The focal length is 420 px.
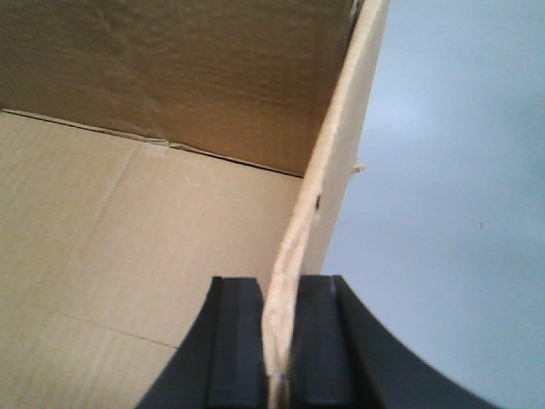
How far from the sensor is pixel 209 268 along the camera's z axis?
0.992 ft

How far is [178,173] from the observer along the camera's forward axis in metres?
0.341

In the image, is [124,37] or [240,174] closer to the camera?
[124,37]

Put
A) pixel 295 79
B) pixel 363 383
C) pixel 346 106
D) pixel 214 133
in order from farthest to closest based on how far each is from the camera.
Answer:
pixel 214 133
pixel 295 79
pixel 346 106
pixel 363 383

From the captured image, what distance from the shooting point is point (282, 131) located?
0.284 meters

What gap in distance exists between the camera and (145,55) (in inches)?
10.17

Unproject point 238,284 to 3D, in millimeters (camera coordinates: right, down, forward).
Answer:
(-8, 23, 102)

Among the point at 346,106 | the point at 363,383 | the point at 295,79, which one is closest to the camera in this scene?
the point at 363,383

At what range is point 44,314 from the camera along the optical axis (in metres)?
0.293

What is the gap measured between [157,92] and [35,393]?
0.210m

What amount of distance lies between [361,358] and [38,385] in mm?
270

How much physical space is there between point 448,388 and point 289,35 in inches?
7.03

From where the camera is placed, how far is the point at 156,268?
0.305 m

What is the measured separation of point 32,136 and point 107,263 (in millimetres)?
142

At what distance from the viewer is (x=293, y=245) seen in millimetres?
100

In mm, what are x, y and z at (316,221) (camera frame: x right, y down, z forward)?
(12, 8, 112)

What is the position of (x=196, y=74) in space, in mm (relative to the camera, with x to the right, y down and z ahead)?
(-47, -72, 262)

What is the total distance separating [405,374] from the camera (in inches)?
2.91

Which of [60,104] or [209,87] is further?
[60,104]

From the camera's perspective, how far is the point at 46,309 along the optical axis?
0.967 feet

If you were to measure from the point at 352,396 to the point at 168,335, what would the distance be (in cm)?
23.4

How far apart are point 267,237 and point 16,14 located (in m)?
0.213

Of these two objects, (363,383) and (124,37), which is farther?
(124,37)
